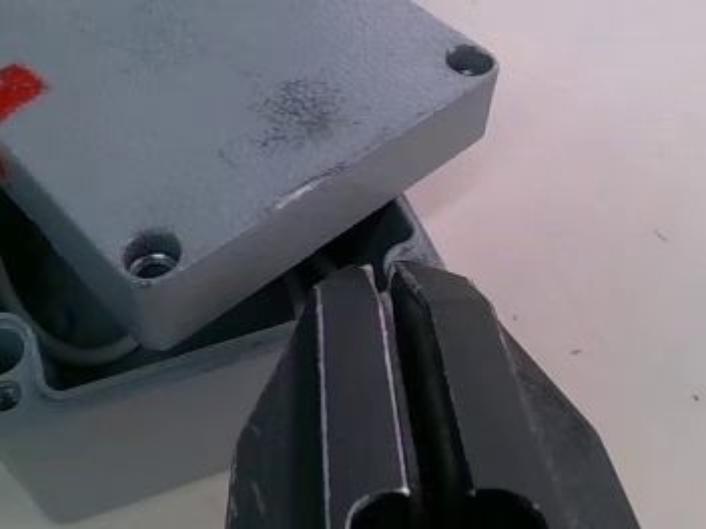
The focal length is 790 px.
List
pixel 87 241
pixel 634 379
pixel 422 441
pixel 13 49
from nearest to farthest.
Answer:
pixel 422 441
pixel 87 241
pixel 13 49
pixel 634 379

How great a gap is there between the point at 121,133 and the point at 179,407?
1.64 inches

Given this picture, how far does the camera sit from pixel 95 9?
0.128 meters

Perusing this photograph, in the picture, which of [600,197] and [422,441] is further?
[600,197]

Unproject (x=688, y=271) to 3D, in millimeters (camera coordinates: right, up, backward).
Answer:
(73, -2, -172)

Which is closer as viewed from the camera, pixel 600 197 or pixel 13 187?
pixel 13 187

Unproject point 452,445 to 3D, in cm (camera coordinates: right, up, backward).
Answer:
(0.8, -1.5, -6.6)

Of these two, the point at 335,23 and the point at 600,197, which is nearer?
the point at 335,23

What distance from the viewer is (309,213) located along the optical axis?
108 mm

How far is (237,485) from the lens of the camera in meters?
0.067

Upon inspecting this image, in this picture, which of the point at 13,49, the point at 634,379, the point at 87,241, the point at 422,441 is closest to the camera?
the point at 422,441

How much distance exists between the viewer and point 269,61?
4.73 inches

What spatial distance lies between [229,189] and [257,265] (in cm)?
1.1

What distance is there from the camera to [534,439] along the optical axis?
0.066 m

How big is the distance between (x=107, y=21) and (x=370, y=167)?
0.053 m

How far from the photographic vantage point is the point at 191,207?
0.337ft

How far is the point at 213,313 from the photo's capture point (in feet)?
0.355

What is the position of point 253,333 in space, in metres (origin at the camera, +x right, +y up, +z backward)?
(-0.015, -0.010, -0.116)

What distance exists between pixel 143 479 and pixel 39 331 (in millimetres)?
32

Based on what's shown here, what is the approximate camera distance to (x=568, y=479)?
0.065m

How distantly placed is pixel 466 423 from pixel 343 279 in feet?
0.133

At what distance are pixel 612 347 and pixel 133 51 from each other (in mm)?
107

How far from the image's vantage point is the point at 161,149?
0.358 feet
